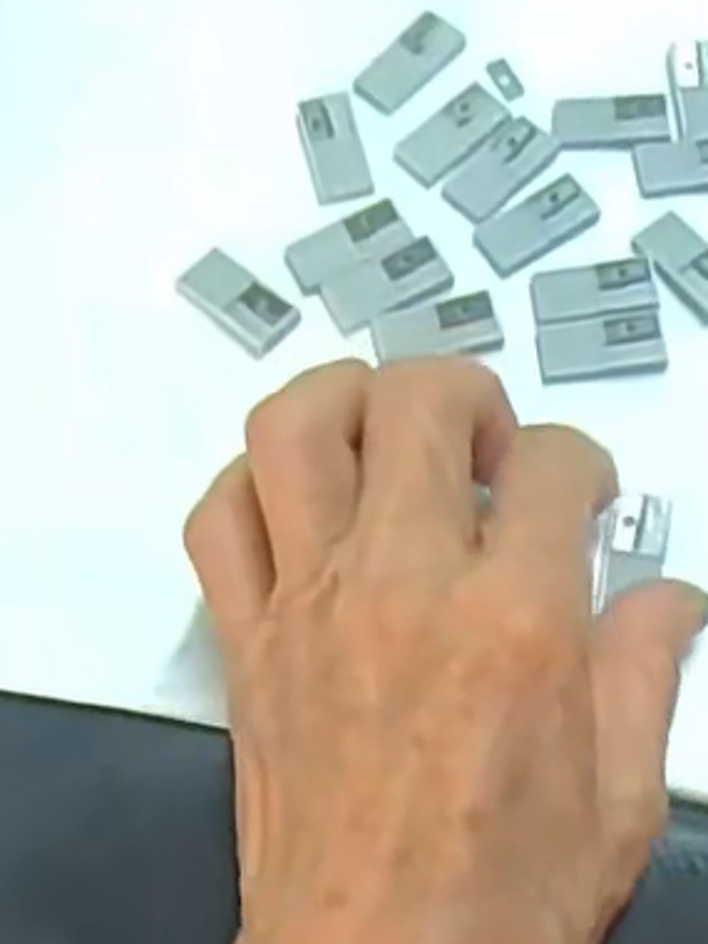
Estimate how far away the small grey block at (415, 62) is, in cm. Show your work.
Edge pixels: (369, 103), (450, 23)
Actual size ≈ 2.8 cm
Size in the image = √((450 − 369)² + (103 − 23)²) = 114 px
Focal length ≈ 1400 px
Depth = focal length × actual size ÷ size in the image = 1400 × 2.8 ÷ 114 = 34.4 cm
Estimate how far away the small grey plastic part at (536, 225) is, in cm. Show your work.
Edge pixels: (483, 256), (588, 195)
Actual size ≈ 2.8 cm
Size in the image = √((588 − 483)² + (256 − 195)²) = 121 px
Depth = focal length × actual size ÷ size in the image = 1400 × 2.8 ÷ 121 = 32.4 cm
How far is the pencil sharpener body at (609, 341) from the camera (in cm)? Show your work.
Edge pixels: (538, 355), (663, 339)
Actual size ≈ 2.8 cm
Size in the image = √((663 − 538)² + (355 − 339)²) = 126 px
Depth = focal length × actual size ÷ size in the image = 1400 × 2.8 ÷ 126 = 31.1 cm
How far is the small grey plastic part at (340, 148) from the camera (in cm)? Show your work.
Edge pixels: (317, 97), (348, 200)
Actual size ≈ 2.5 cm
Size in the image = √((348 − 317)² + (200 − 97)²) = 108 px
Depth = focal length × actual size ÷ size in the image = 1400 × 2.5 ÷ 108 = 32.4 cm
